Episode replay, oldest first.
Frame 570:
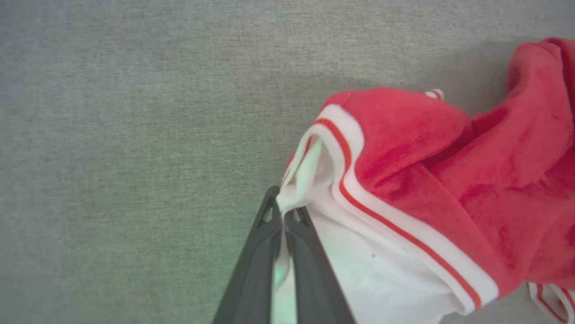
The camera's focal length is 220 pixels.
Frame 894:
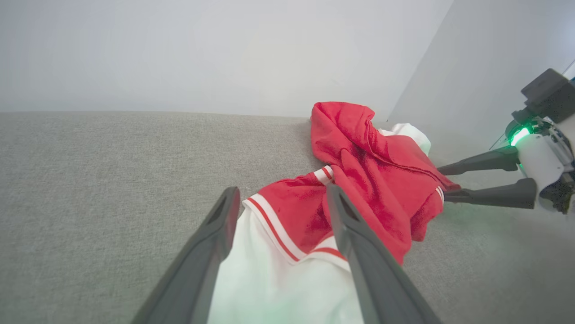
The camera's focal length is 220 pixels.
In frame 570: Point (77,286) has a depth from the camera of 5in.
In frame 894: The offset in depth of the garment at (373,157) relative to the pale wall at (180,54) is -7in.
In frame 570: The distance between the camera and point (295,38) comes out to 6in.
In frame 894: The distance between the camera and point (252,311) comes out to 6in.
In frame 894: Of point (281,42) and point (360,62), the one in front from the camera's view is point (281,42).
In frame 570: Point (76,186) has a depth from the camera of 5in.
